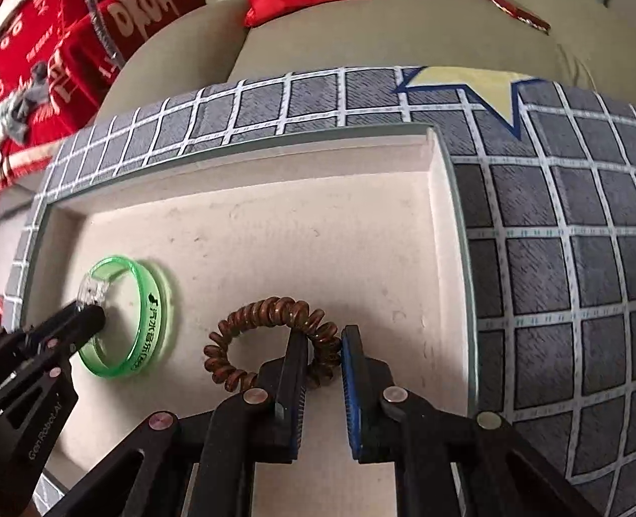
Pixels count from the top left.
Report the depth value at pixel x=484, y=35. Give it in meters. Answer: 0.281
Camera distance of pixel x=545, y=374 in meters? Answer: 0.105
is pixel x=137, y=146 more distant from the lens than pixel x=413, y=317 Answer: yes
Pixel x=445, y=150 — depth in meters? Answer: 0.114
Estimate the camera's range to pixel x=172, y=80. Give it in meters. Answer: 0.361
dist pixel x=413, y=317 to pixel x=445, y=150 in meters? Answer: 0.072
